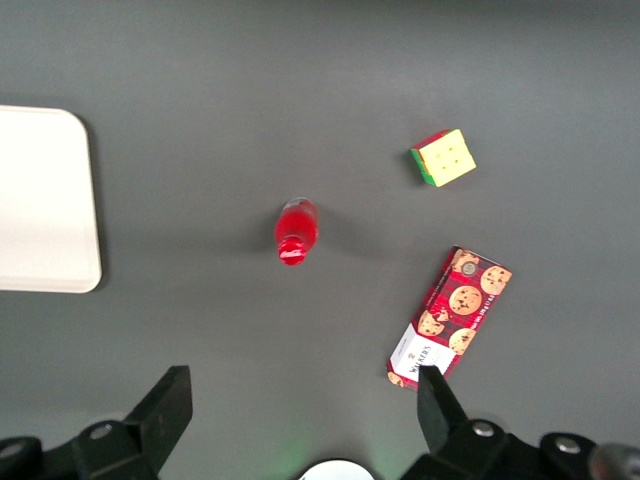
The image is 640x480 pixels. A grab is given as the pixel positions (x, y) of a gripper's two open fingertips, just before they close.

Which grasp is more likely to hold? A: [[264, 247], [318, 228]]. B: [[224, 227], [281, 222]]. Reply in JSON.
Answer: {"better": "A", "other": "misses"}

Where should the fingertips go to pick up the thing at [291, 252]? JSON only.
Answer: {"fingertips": [[271, 235], [316, 244]]}

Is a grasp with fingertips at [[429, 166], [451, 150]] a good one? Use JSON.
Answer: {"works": false, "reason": "too_narrow"}

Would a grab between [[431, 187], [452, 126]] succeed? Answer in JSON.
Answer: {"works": true}

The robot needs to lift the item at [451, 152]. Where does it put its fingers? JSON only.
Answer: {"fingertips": [[414, 171], [465, 142]]}

